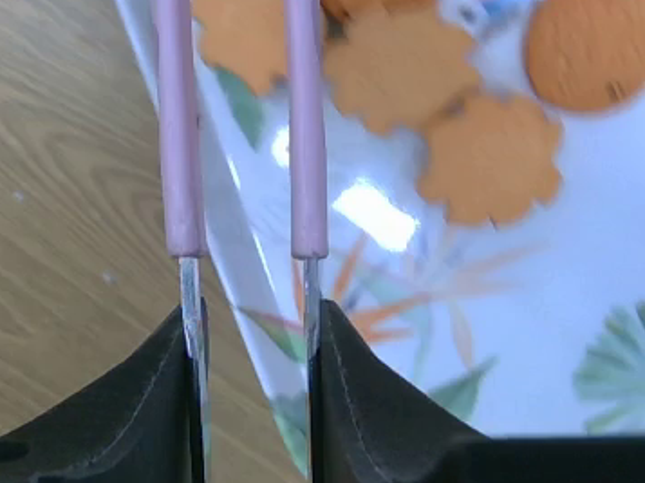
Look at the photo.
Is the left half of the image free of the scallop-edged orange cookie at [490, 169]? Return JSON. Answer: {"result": "yes"}
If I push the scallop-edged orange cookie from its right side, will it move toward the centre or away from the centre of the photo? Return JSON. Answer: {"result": "toward the centre"}
